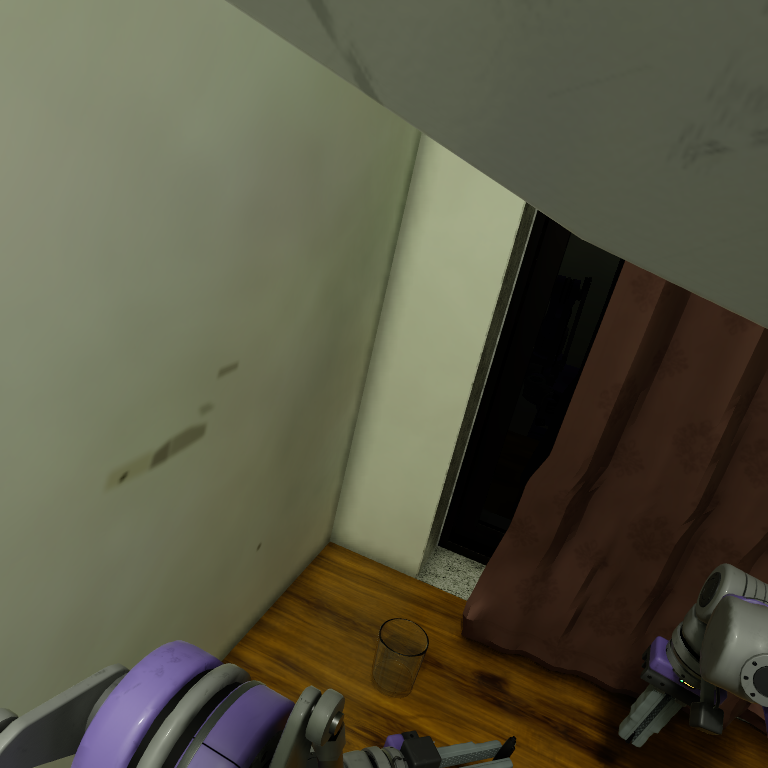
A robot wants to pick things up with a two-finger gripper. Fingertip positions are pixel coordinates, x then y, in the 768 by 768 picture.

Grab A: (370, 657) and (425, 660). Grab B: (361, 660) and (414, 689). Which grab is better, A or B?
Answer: A

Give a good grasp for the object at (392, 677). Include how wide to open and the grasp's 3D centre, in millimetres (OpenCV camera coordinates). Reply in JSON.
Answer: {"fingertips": [[368, 653], [423, 674]], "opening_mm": 90, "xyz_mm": [18, 432, 973]}

